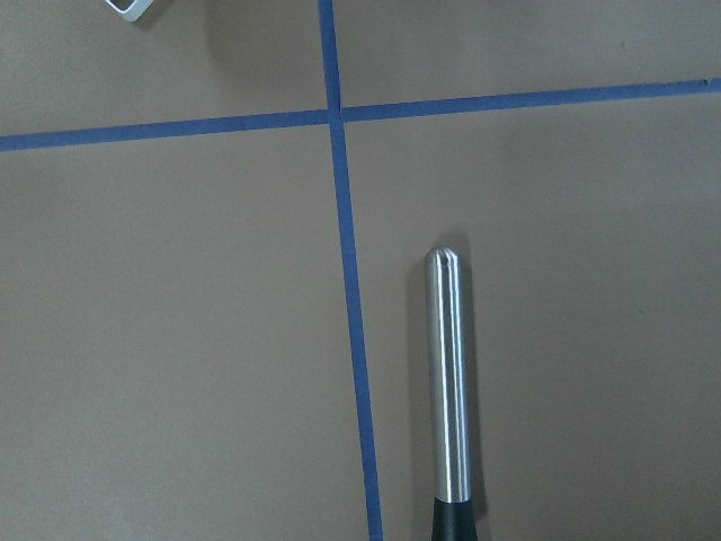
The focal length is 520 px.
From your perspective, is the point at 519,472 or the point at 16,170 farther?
the point at 519,472

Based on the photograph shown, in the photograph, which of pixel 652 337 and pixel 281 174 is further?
pixel 652 337

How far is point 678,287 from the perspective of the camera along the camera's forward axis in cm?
37.9

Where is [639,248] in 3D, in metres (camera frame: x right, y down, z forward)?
(0.200, -0.018, 0.376)

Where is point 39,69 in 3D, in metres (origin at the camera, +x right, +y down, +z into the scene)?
(-0.212, -0.135, 0.344)

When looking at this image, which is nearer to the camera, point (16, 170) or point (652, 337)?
point (16, 170)

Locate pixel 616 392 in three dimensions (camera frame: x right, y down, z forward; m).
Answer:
(0.186, 0.087, 0.382)

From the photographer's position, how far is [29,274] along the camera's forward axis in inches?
13.85

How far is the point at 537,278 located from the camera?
373 mm

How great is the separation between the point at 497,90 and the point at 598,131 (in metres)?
0.08

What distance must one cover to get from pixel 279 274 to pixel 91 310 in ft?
0.42

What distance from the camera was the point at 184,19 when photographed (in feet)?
1.14

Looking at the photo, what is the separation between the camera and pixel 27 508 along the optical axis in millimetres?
362

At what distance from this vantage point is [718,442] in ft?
1.28

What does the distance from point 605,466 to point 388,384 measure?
0.17 meters

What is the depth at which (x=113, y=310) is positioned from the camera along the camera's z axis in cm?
35.7

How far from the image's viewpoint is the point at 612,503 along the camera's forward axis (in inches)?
15.25

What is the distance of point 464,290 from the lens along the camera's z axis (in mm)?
370

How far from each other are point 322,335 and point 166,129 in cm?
17.5

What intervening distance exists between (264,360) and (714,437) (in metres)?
0.34

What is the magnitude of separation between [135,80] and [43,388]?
0.22 metres
